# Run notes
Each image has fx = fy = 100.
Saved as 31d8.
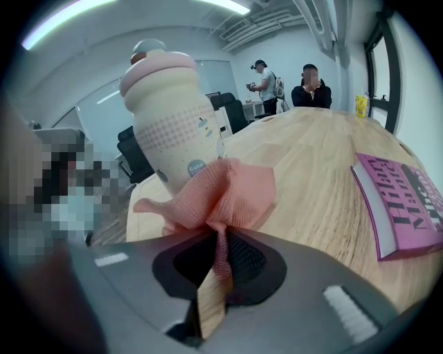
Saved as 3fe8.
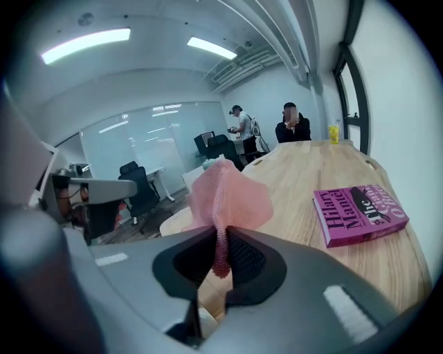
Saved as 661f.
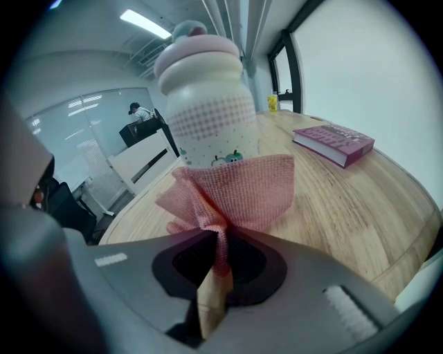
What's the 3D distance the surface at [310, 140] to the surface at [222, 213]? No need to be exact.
About 26 centimeters.
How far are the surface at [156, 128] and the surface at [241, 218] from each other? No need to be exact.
About 154 centimeters.
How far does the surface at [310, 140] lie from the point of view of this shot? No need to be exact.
About 20 centimeters.
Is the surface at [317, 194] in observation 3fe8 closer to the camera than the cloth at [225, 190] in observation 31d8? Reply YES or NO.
NO.
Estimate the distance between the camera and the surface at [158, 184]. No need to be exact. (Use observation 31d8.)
About 25 centimeters.
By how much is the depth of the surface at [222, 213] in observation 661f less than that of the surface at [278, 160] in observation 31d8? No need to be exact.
9 centimeters.
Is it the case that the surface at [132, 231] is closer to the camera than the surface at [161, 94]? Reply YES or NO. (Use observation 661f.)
YES.
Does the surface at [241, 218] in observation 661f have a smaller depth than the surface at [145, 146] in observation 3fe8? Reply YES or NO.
YES.
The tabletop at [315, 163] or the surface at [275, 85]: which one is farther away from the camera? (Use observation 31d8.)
The surface at [275, 85].
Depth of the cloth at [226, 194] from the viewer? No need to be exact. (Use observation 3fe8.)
About 11 centimeters.
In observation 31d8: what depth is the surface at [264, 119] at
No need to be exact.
About 55 centimeters.
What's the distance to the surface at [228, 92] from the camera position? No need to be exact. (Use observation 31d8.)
About 294 centimeters.
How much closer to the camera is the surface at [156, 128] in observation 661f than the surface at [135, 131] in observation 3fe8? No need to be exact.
80 centimeters.
